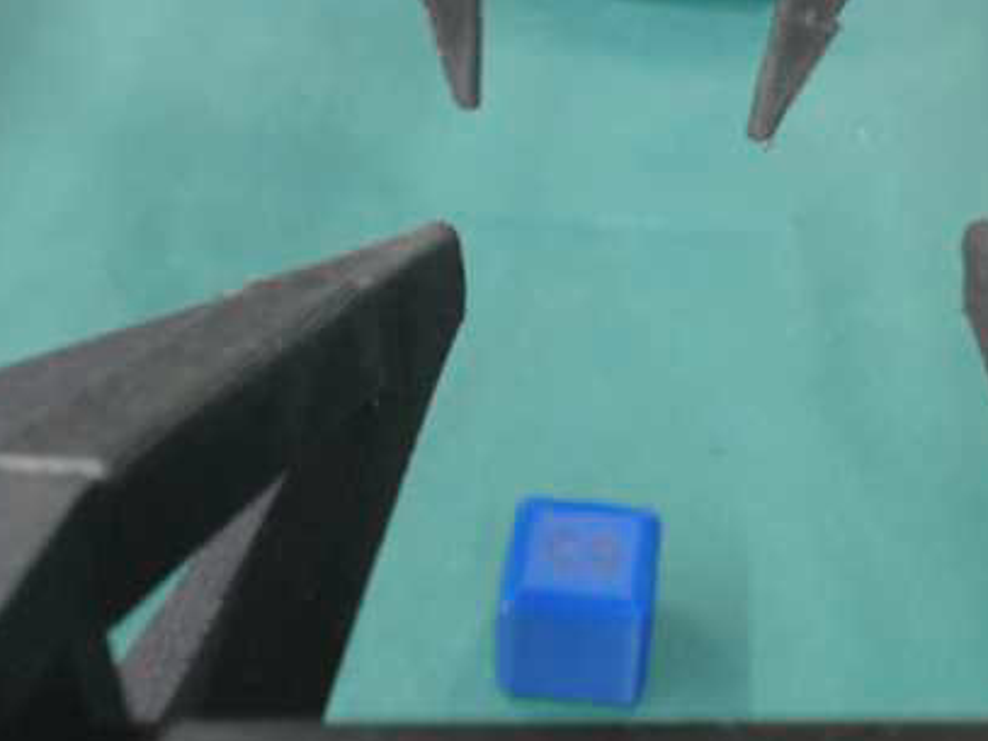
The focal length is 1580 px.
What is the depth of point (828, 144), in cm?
59.1
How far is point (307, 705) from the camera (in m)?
0.118
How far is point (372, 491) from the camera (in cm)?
13.3
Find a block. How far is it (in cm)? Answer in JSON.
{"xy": [578, 601], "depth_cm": 37.4}
